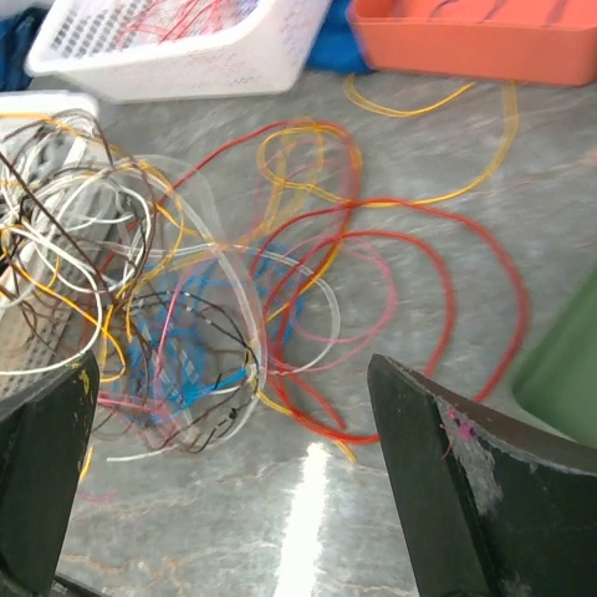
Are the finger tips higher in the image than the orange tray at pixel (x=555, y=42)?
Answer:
No.
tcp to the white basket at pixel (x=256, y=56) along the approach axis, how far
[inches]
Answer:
Approx. 12.8 in.
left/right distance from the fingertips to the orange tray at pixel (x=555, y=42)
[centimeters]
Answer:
21.2 cm right.
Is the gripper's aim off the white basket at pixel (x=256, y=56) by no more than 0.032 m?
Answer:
No.
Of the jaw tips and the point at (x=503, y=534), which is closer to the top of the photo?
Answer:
The jaw tips are closer to the top edge than the point at (x=503, y=534).
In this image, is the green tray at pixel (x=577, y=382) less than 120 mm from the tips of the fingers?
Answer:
No.
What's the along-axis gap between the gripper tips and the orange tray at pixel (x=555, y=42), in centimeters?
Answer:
25.2 cm from the fingertips.
